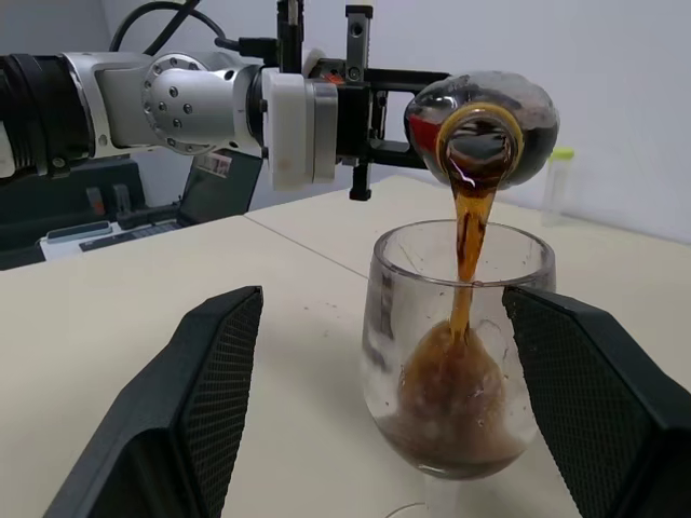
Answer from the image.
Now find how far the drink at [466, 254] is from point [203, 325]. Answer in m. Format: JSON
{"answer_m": 0.101}

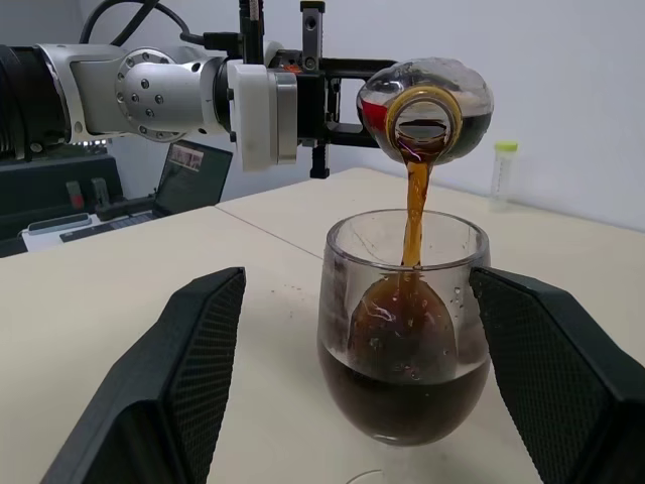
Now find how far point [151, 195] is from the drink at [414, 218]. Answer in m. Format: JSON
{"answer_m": 0.962}

